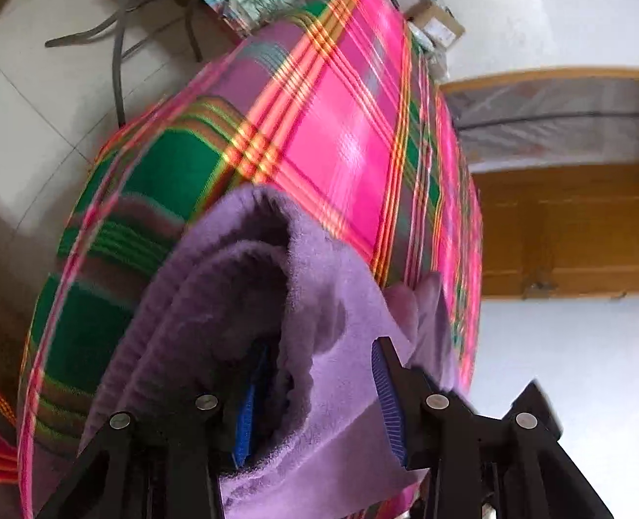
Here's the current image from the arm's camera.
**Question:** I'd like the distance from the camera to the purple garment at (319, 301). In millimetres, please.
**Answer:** 120 mm

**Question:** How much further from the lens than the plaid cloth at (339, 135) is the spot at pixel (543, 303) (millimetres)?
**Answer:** 1129 mm

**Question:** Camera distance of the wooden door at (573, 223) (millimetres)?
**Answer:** 1238 mm

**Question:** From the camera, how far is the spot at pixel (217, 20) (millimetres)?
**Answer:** 832 mm

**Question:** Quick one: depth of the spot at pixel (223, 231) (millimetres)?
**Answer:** 116 mm

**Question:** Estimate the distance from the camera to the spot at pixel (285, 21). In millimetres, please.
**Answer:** 171 mm

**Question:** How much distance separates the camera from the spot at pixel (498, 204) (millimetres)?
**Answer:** 1639 mm

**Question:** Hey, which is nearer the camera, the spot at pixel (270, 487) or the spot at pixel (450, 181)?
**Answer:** the spot at pixel (270, 487)

